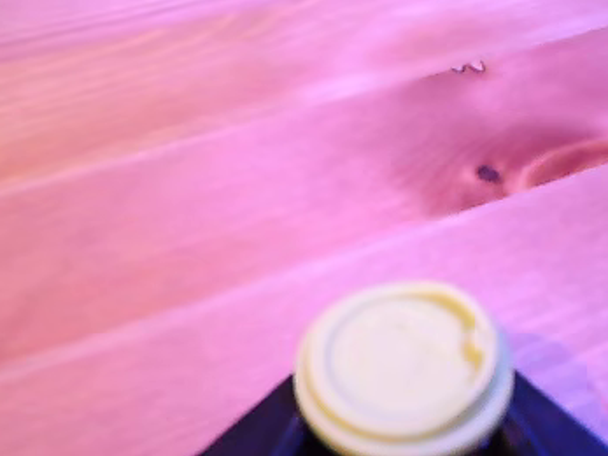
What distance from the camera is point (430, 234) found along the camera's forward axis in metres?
0.168

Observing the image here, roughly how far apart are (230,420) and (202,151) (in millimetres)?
70

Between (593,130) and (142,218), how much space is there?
108 mm

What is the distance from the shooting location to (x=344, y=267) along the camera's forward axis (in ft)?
0.533

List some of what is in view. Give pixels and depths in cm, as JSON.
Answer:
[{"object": "small capsule", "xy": [402, 374], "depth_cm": 9.9}]

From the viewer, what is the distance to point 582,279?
0.158 m

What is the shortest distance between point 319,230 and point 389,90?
0.051 meters

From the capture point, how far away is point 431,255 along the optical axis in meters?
0.164

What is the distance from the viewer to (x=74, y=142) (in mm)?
191

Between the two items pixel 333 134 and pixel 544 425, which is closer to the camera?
pixel 544 425

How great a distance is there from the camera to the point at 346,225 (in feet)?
0.559

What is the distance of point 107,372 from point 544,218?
95 millimetres

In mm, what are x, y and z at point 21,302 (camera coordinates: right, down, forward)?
(-55, 14, 160)

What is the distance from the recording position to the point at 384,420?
95 millimetres

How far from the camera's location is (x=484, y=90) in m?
0.199

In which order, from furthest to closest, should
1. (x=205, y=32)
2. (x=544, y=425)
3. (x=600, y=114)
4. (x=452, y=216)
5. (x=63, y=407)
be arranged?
(x=205, y=32) → (x=600, y=114) → (x=452, y=216) → (x=63, y=407) → (x=544, y=425)

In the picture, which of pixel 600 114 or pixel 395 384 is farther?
pixel 600 114

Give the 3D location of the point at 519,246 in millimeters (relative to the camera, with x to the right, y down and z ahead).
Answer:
(46, 4, 164)
